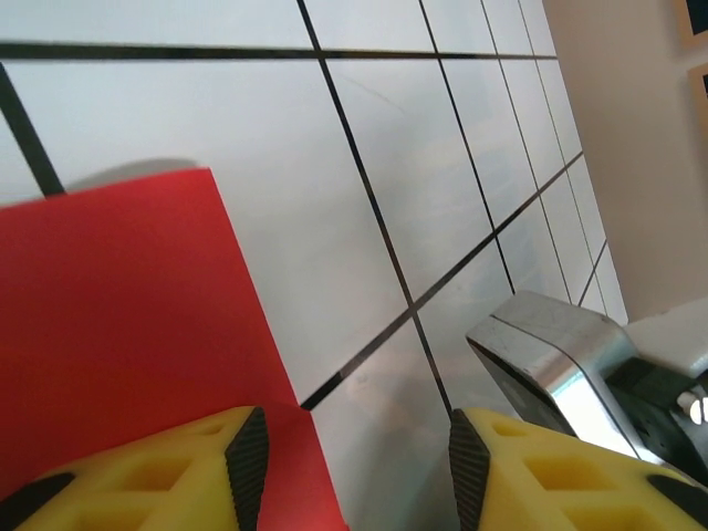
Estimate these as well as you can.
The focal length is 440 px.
* **camera depth of the surface at (219, 474) (meters):** 0.067
* **the surface at (267, 402) → the surface at (85, 315) length (meters):** 0.047
* **deeper object, the surface at (267, 402) vs the surface at (357, 413):** surface at (357, 413)
